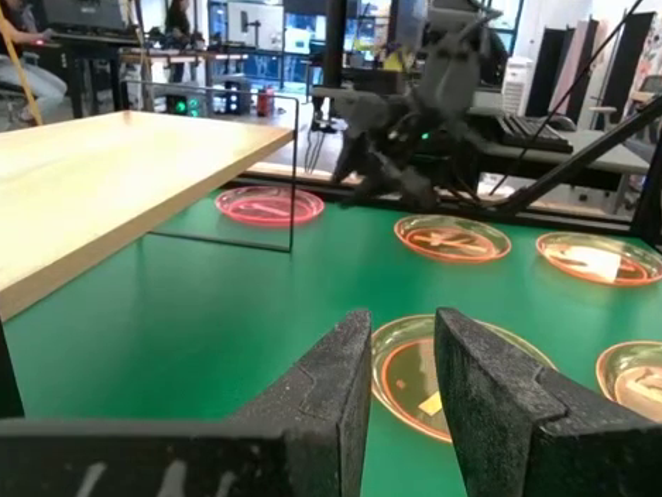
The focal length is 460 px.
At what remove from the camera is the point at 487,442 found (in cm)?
7.1

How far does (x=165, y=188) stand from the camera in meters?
0.280

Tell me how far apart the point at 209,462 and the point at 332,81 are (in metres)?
1.181

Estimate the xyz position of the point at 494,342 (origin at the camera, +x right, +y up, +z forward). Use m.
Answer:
(0.030, -0.017, 0.081)

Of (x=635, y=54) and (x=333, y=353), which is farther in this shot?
(x=635, y=54)

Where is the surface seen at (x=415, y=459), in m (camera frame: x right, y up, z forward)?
(0.054, -0.135, 0.286)

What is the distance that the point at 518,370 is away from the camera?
0.227 ft

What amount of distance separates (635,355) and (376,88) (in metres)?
0.899

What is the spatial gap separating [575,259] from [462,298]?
221 millimetres

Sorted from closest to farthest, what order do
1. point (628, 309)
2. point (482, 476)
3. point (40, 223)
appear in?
point (482, 476) → point (40, 223) → point (628, 309)

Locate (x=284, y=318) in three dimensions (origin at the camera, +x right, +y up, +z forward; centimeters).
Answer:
(-4.3, -6.5, 42.9)

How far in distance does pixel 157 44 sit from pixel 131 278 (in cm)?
466.1

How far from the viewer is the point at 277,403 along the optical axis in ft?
0.208

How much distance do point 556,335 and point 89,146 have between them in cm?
43.9

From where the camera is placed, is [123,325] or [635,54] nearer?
[123,325]

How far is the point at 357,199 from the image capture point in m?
0.750

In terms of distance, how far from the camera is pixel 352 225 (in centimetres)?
67.4

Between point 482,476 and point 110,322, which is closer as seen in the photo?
point 482,476

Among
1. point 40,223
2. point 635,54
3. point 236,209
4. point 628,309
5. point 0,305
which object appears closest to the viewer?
point 0,305

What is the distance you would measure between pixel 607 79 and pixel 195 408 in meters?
5.482

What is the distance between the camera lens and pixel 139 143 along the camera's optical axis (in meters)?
0.382

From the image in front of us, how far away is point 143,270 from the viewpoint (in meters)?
0.499

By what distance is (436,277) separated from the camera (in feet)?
1.733
